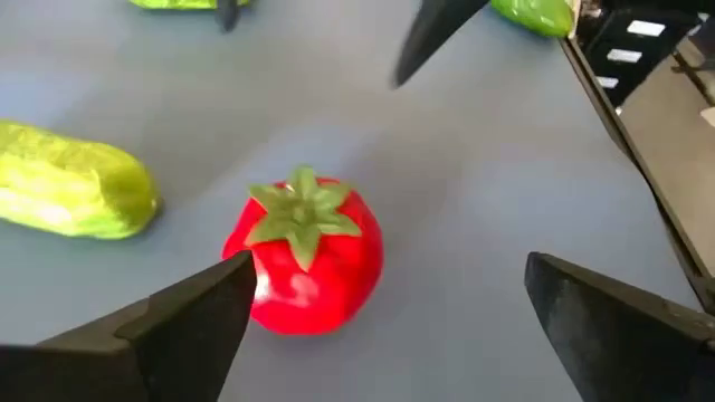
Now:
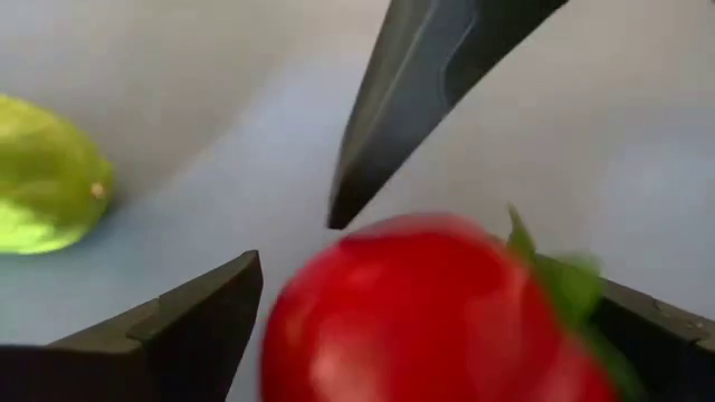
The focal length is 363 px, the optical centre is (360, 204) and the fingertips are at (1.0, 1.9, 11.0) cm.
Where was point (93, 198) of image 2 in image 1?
[150, 208]
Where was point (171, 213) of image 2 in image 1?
[197, 218]
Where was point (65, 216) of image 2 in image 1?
[134, 217]
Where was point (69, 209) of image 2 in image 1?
[138, 213]
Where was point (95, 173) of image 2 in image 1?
[153, 193]
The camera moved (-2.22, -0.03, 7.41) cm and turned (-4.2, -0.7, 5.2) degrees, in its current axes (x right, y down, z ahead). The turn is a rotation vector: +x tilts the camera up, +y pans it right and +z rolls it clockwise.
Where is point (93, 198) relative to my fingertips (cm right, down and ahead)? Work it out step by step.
Match in image 1: (150, 208)
Lens distortion: small
With the camera's turn undone = (150, 208) rotated by (4.2, 0.7, -5.2) degrees = (156, 200)
Shift in x = 156 - 93 = 63 px
Pixels from centre = 156 - 360 = -204 px
Depth = (focal length * move right - pixels from centre * move ahead) / shift = (363 * (-2.22) - (-204) * 7.41) / 63 = (-805.86 - (-1511.64)) / 63 = 705.78 / 63 = 11.2 cm
Right of the camera ~ -8.4 cm
Down from the camera ~ -0.2 cm
From the fingertips = (right, down, depth) - fingertips = (-8.4, -0.2, 11.2) - (1.0, 1.9, 11.0) = (-9.4, -2.1, 0.2) cm
Between the fingers? no
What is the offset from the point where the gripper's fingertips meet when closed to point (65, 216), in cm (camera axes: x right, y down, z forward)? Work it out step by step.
Match in image 1: (134, 217)
Lens distortion: small
With the camera's turn undone = (134, 217) rotated by (4.2, 0.7, -5.2) degrees = (141, 210)
Shift in x = 141 - 65 = 76 px
Pixels from centre = 141 - 360 = -219 px
Depth = (focal length * move right - pixels from centre * move ahead) / shift = (363 * (-2.22) - (-219) * 7.41) / 76 = (-805.86 - (-1622.79)) / 76 = 816.93 / 76 = 10.7 cm
Right of the camera = (x - centre x) * depth / focal length = (65 - 360) * 10.7 / 363 = -8.7 cm
Down from the camera = (y - centre y) * depth / focal length = (216 - 204) * 10.7 / 363 = 0.4 cm
From the fingertips = (right, down, depth) - fingertips = (-8.7, 0.4, 10.7) - (1.0, 1.9, 11.0) = (-9.7, -1.5, -0.3) cm
Between the fingers? no
